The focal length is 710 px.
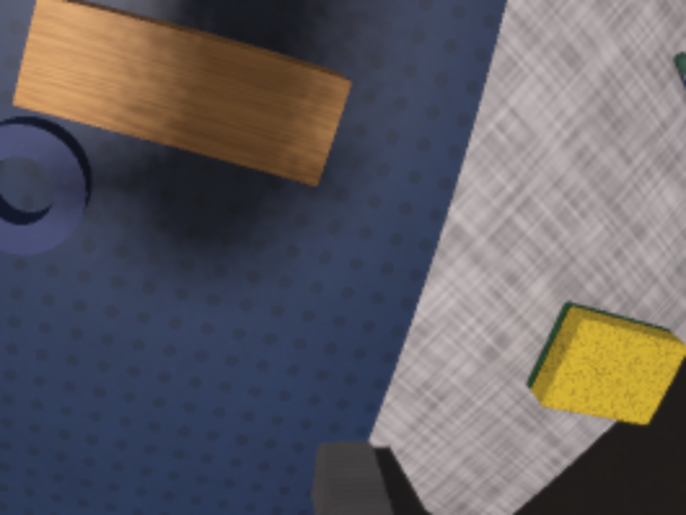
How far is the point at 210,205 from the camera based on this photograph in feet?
1.066

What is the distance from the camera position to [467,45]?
0.320 meters

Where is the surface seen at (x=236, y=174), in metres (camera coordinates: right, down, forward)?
(-0.048, -0.038, 0.322)

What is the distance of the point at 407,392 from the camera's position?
1.272ft

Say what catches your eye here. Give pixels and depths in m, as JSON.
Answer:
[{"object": "sponge", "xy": [604, 366], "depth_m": 0.378}, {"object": "block", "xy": [179, 86], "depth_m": 0.269}]

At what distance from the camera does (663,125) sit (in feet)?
1.175

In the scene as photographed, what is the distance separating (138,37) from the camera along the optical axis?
259mm

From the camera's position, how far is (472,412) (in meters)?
0.402

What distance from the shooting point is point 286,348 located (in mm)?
361

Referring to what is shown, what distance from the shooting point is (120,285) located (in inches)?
13.03
